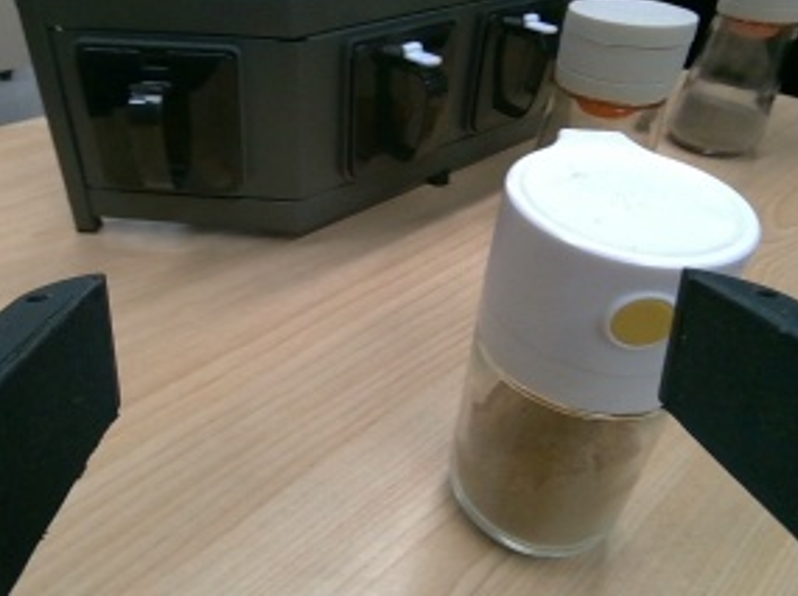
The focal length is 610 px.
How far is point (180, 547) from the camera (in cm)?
19.2
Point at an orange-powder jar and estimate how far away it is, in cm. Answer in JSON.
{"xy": [617, 57], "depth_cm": 26.8}
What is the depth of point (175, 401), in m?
0.24
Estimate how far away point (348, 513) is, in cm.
20.6
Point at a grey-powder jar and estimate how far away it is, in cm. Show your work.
Position in the image: (746, 51)
Endpoints: (709, 35), (779, 63)
Apparent size = sqrt((779 - 709)**2 + (63 - 35)**2) = 75 px
Actual size ~ 5.1 cm
Depth = focal length * actual size / apparent size = 610 * 5.1 / 75 = 41.5 cm
